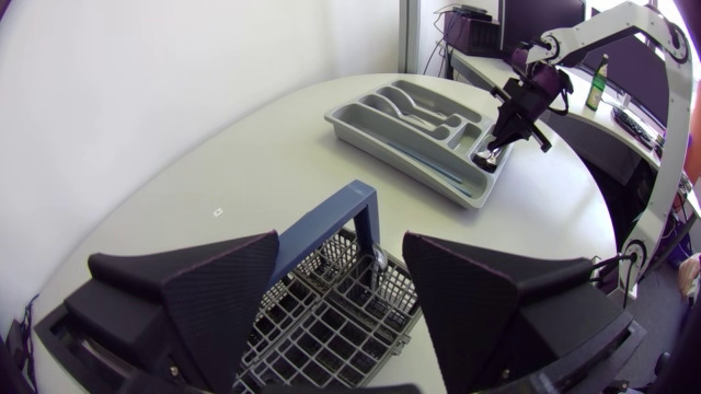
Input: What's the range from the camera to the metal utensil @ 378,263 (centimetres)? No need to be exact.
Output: 20 centimetres
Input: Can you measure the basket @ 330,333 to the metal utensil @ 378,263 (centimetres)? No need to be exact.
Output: 7 centimetres
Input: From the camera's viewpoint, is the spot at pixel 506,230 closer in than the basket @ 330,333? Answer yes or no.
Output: no
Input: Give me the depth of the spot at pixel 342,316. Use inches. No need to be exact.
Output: 7 inches
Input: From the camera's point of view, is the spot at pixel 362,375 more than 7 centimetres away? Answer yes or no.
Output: yes
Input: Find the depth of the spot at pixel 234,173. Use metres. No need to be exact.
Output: 0.49 metres
